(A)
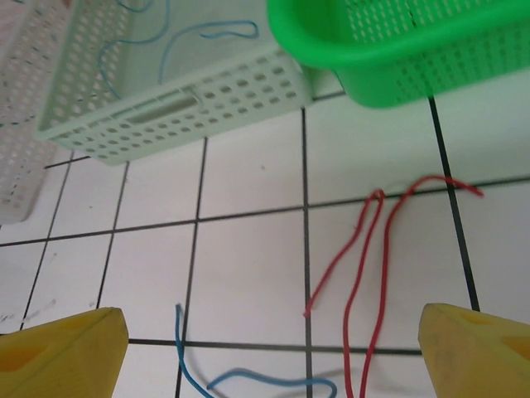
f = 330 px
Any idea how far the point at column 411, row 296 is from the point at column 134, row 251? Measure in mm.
236
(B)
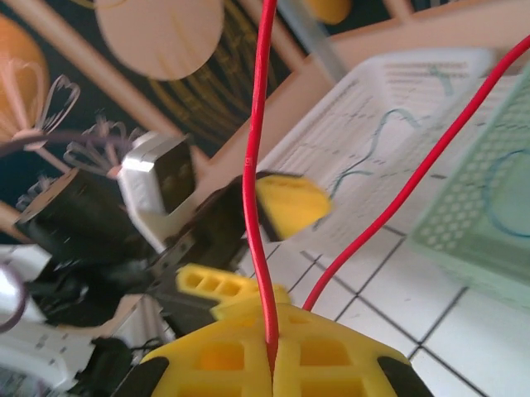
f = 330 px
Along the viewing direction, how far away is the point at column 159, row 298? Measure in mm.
172
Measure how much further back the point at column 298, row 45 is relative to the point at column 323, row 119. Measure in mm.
174
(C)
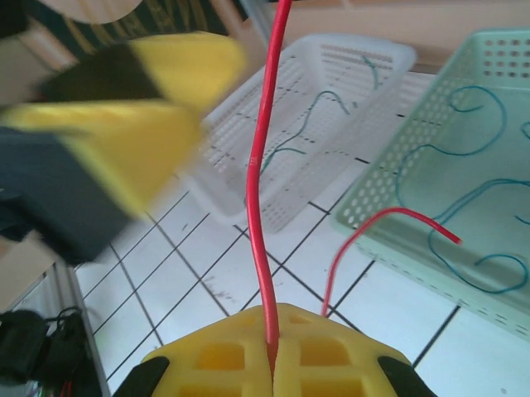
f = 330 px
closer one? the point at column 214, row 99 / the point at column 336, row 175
point at column 214, row 99
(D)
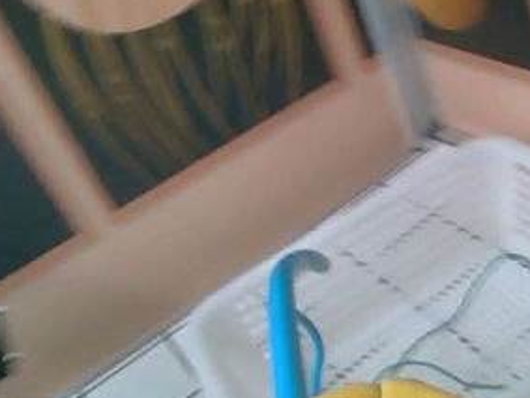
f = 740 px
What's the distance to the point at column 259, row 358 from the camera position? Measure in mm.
674
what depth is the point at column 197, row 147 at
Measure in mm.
856
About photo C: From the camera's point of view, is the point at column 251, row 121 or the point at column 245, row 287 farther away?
point at column 251, row 121
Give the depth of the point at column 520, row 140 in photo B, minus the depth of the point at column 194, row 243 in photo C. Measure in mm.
-194
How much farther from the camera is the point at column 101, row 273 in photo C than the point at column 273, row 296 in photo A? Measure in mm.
408
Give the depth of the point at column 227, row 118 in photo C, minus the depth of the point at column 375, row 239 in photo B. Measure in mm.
151
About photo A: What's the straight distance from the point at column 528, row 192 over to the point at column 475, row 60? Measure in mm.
86
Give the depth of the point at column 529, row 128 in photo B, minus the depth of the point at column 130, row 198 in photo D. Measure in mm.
-466
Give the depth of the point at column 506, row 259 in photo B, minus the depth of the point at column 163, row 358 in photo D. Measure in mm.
-462
